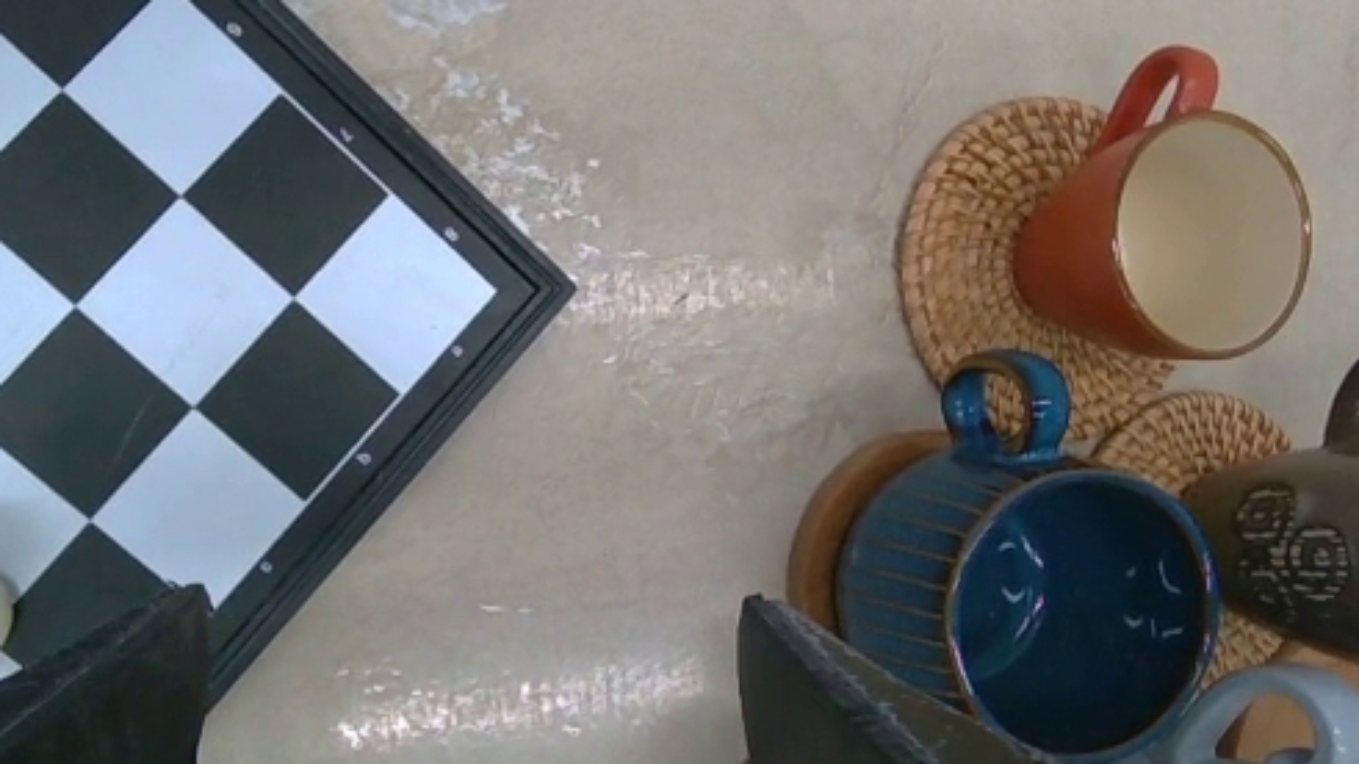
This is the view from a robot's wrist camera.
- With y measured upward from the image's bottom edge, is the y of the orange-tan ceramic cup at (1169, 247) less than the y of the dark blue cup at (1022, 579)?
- no
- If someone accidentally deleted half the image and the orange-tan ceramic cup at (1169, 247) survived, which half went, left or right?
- left
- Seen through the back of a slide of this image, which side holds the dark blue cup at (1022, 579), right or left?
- left
